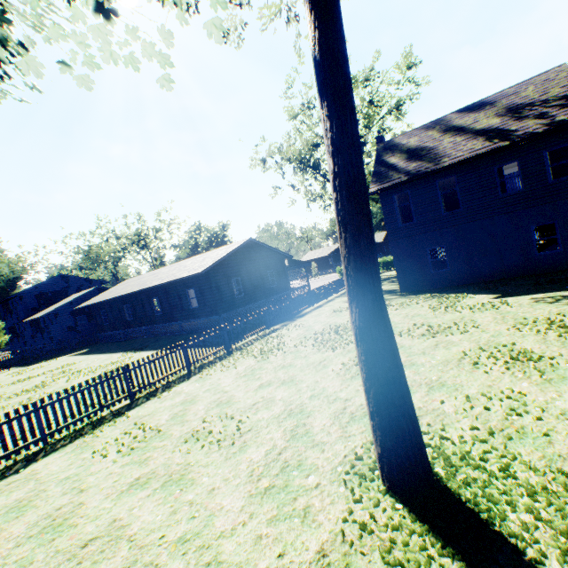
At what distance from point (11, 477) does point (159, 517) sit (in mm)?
5200

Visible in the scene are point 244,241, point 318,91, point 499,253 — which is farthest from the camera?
point 244,241

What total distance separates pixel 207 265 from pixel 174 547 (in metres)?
18.2

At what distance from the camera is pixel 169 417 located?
7.94 metres

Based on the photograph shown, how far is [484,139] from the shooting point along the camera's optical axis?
15.9 metres

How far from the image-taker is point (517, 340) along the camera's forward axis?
7625 millimetres

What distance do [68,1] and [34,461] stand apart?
31.7 ft

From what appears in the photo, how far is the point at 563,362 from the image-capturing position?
6.04 meters

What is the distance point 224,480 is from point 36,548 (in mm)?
2885

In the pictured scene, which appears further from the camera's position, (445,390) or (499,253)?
(499,253)

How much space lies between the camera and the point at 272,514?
395cm

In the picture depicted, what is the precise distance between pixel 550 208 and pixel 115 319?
1402 inches

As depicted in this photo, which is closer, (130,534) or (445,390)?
(130,534)

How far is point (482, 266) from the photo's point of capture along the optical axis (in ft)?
53.5

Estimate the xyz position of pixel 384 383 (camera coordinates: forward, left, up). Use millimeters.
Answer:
(3666, -1300, -1289)

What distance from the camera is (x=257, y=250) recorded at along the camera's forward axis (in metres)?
26.4

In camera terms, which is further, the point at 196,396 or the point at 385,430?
the point at 196,396

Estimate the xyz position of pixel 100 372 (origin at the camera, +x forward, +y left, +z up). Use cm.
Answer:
(1627, 1050, -506)

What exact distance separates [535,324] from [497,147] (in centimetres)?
1124

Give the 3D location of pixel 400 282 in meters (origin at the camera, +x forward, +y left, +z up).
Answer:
(18.83, -7.74, 0.09)

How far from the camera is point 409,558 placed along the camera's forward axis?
117 inches

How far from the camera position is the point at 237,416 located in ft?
23.1

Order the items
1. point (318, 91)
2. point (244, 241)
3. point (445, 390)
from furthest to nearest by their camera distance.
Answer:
1. point (244, 241)
2. point (445, 390)
3. point (318, 91)
